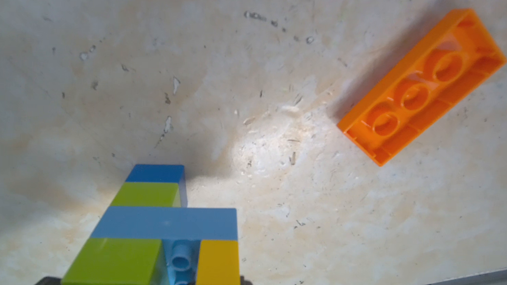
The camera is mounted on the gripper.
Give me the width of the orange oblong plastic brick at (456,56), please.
Roughly 3.4 cm
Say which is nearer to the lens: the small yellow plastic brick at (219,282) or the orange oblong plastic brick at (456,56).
The small yellow plastic brick
